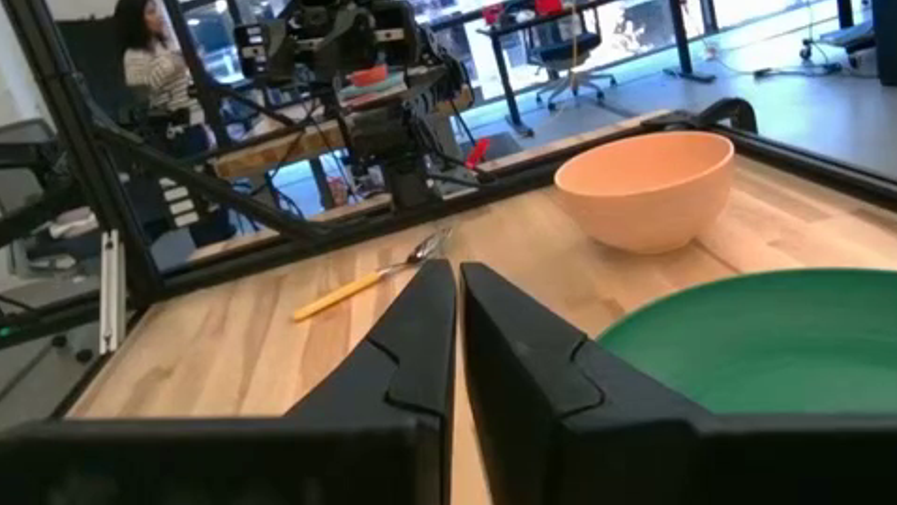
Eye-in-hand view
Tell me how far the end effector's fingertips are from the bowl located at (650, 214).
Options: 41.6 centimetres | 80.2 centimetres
41.6 centimetres

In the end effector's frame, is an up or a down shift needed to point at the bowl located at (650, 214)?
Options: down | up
down

